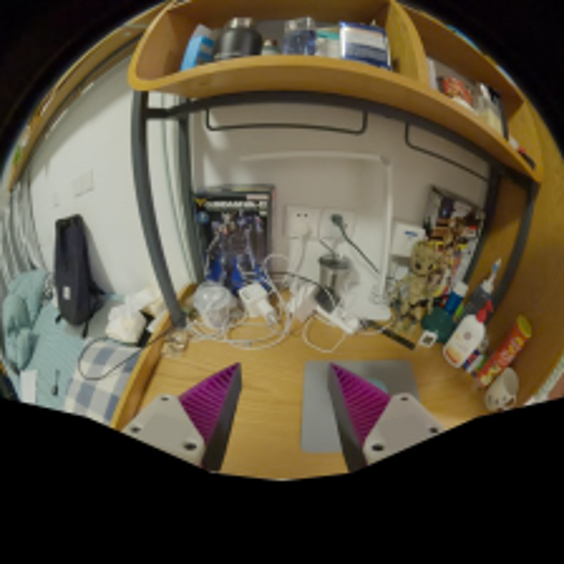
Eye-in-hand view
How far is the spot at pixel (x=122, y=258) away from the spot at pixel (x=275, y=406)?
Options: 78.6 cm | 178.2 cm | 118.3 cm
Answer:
78.6 cm
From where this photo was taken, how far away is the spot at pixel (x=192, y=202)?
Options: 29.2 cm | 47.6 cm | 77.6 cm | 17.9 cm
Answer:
47.6 cm
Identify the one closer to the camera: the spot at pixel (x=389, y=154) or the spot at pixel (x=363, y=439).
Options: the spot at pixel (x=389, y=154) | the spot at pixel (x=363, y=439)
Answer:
the spot at pixel (x=363, y=439)
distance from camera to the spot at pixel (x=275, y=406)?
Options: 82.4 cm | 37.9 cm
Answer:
37.9 cm
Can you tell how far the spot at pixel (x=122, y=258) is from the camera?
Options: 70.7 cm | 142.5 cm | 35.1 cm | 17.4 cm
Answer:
70.7 cm
